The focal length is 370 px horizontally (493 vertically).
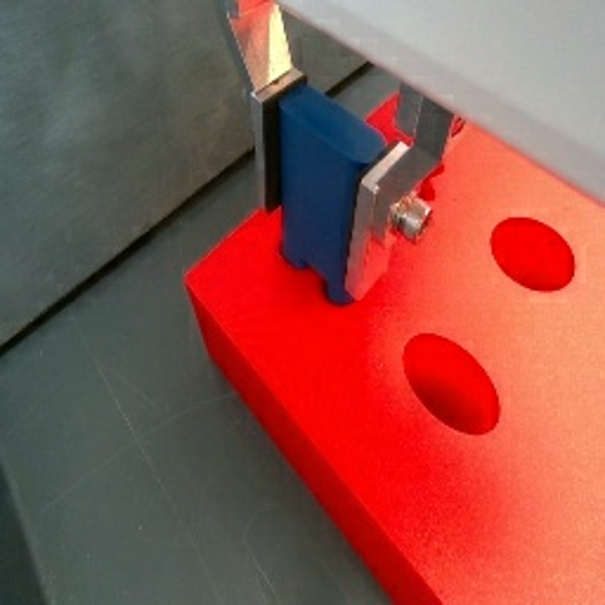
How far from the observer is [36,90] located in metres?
0.218

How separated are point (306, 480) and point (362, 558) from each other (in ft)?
0.109

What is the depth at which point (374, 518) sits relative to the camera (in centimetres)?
11.8

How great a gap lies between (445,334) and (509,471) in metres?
0.043

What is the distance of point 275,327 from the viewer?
155 mm

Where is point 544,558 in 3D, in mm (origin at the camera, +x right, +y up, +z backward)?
(74, -57, -110)

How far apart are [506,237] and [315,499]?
0.133m

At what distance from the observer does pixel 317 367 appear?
0.144 meters

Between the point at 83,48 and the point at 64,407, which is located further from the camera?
the point at 83,48

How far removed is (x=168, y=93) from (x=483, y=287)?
0.220 m

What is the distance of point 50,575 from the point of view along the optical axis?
6.24 inches

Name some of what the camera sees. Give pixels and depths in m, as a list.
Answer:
- red board (308, 402): 0.138 m

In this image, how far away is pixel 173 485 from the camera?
0.572 ft

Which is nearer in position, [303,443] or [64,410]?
[303,443]

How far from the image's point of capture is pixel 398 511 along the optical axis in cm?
11.8

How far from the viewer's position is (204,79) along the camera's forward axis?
0.265 m

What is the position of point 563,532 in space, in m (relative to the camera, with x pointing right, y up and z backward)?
(0.082, -0.052, -0.112)

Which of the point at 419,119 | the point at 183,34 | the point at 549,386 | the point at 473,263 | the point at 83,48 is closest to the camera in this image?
the point at 419,119
